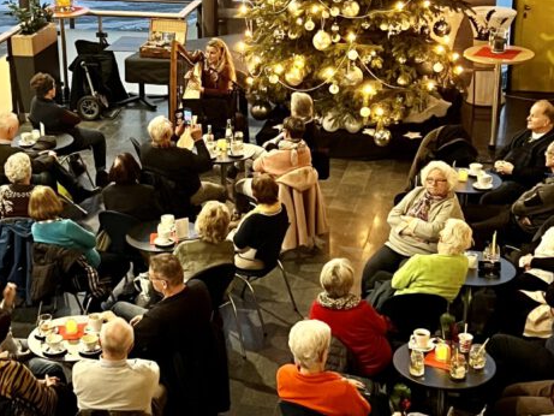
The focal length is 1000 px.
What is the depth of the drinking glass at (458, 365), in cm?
514.1
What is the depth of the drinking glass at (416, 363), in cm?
516.4
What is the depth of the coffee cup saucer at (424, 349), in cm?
531.6
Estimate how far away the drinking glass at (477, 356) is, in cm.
520.7
